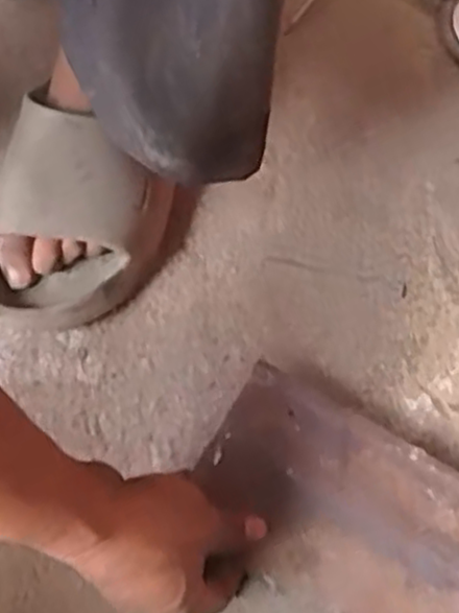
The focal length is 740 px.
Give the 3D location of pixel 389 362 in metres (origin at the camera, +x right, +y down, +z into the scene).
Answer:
(0.110, 0.038, 0.504)

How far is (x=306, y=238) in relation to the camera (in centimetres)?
52.9

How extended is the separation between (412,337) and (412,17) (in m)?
0.259

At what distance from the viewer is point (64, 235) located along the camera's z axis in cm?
48.7

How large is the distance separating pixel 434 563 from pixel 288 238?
233 millimetres

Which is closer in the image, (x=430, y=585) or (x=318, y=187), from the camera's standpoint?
(x=430, y=585)

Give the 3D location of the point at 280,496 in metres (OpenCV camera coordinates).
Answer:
(0.031, 0.116, 0.459)

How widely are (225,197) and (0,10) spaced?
24.7cm

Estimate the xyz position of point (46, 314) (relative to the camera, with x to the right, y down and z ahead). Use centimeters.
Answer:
(-12.1, 0.5, 49.5)

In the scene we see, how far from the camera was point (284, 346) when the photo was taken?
1.670 feet

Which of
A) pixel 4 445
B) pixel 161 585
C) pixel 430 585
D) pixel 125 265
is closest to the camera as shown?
pixel 4 445

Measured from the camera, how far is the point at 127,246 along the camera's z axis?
0.492 m

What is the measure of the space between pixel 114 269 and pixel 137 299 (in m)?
0.033

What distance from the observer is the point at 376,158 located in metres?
0.540

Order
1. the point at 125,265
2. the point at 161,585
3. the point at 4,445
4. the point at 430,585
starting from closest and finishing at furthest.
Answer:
the point at 4,445 → the point at 161,585 → the point at 430,585 → the point at 125,265

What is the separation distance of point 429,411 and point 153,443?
0.185 meters

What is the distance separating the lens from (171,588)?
378 mm

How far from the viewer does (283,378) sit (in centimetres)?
48.0

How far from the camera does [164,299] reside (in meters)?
0.522

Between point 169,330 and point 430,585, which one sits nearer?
point 430,585

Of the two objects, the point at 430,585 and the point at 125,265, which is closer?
the point at 430,585

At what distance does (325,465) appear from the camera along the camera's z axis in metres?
0.463

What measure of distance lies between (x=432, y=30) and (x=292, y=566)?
408mm
